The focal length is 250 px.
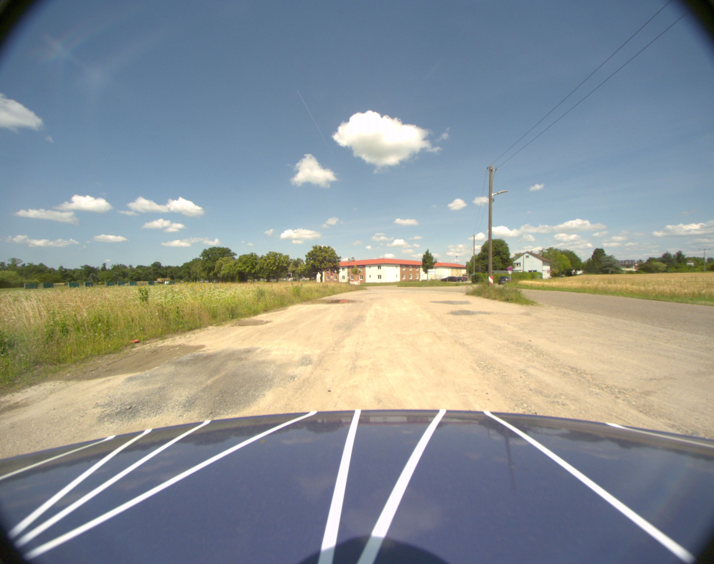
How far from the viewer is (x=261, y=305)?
12.2 metres

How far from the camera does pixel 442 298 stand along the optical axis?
17.0m

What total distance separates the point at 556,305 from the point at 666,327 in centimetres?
480

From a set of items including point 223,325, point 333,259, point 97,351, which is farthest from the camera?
point 333,259

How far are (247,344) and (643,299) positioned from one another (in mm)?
17806

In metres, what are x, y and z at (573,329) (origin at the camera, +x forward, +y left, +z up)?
(7.05, -6.04, -1.25)

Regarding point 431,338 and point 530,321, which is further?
point 530,321

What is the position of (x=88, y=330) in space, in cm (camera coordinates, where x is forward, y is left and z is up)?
(600, 646, -110)

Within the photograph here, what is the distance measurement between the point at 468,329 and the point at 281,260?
7558 cm

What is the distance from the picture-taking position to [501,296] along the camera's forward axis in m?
13.9

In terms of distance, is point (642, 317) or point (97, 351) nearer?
point (97, 351)

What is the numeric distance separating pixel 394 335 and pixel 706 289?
49.7ft

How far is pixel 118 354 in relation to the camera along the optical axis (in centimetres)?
569

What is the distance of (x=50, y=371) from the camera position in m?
4.59

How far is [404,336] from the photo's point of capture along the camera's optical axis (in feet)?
22.5

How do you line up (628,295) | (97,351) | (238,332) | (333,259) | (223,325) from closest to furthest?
(97,351)
(238,332)
(223,325)
(628,295)
(333,259)

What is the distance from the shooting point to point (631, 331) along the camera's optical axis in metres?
6.53

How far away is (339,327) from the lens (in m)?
8.55

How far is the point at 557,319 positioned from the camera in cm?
868

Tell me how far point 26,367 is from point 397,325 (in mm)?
8197

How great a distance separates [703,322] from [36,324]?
16813 mm

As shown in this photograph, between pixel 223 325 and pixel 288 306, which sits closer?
pixel 223 325

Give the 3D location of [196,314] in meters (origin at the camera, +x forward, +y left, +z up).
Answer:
(8.68, 5.59, -1.04)
